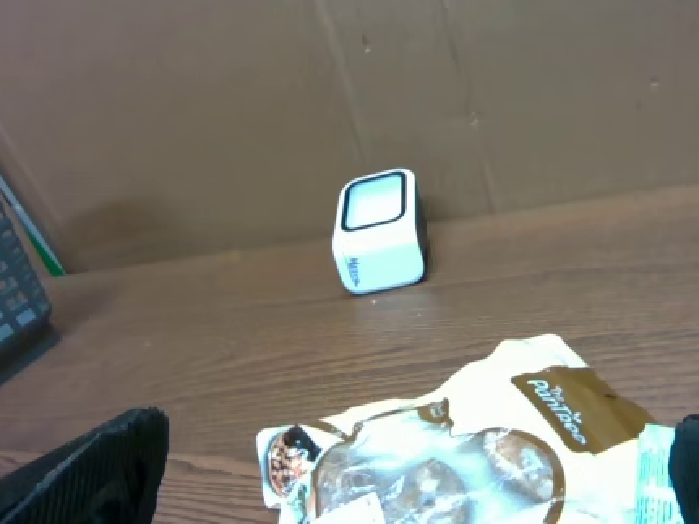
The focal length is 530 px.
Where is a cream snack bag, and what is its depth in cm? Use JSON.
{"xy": [488, 459], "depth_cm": 28.9}
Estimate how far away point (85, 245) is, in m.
0.919
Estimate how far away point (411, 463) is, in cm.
30.1
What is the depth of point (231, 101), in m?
0.687
